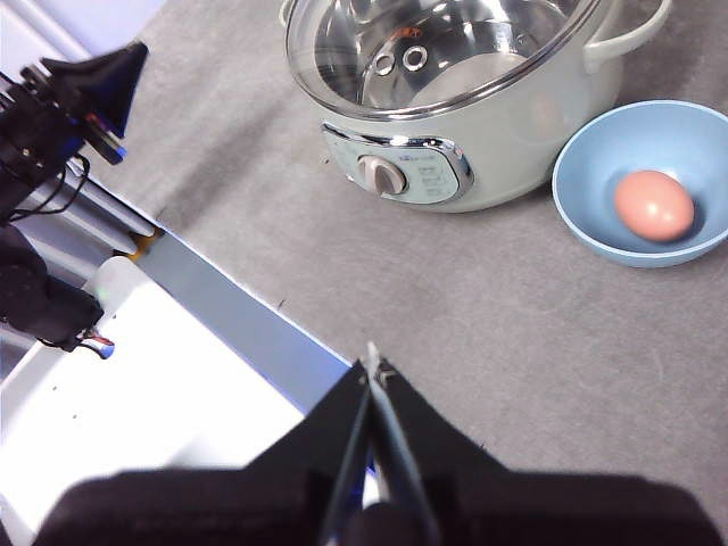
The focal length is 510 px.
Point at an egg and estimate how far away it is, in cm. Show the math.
Position in the image: (653, 205)
Opposite edges: (621, 181), (687, 230)
Span in pixels = sqrt((687 - 621)**2 + (230 - 181)**2) = 82 px
Real span ~ 5.5 cm
Distance = focal length * real span / span in pixels = 510 * 5.5 / 82 = 34.2 cm
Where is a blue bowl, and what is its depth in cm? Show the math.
Position in the image: (678, 139)
Opposite edges: (640, 102), (640, 266)
Span in pixels = 266 - 102 = 164 px
Real span ~ 11.5 cm
Distance = focal length * real span / span in pixels = 510 * 11.5 / 164 = 35.8 cm
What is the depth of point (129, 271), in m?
0.561
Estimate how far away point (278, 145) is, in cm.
55.7
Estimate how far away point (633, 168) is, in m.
0.379
